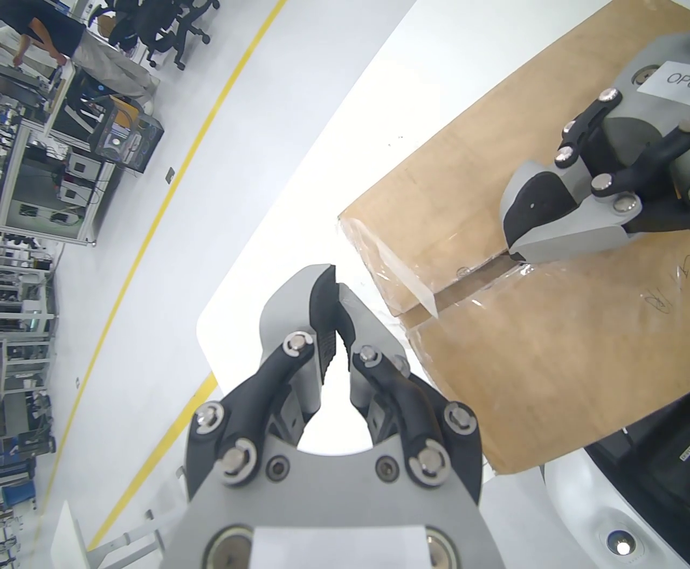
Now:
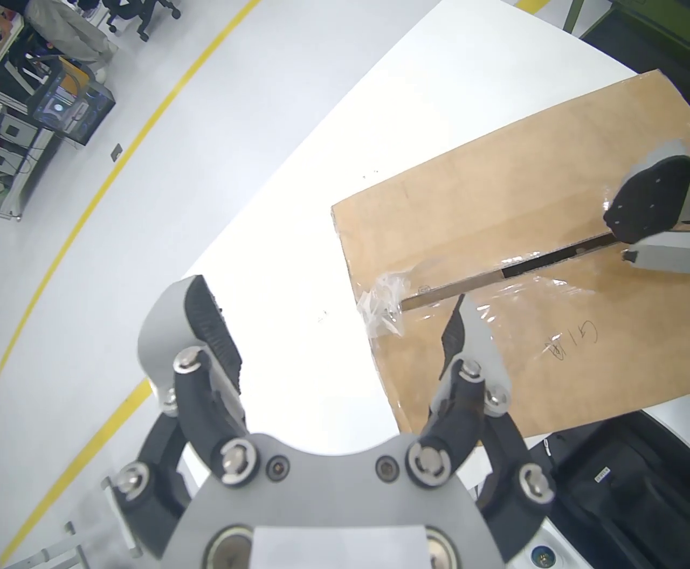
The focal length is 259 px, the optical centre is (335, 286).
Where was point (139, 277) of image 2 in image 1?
[198, 284]
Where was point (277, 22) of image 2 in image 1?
[298, 26]
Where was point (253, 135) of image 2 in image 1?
[286, 138]
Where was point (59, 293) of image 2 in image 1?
[133, 304]
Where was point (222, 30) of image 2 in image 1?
[248, 45]
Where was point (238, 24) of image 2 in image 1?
[262, 37]
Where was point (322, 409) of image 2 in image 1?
hidden
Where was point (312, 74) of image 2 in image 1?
[336, 69]
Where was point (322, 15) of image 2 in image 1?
[340, 10]
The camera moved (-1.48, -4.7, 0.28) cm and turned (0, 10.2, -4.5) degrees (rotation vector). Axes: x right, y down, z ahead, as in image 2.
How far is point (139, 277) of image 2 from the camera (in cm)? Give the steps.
In image 1: (198, 284)
Lens distortion: too large to triangulate
Depth ≈ 150.6 cm
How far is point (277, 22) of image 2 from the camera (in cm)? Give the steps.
In image 1: (298, 26)
Lens distortion: too large to triangulate
Depth ≈ 137.9 cm
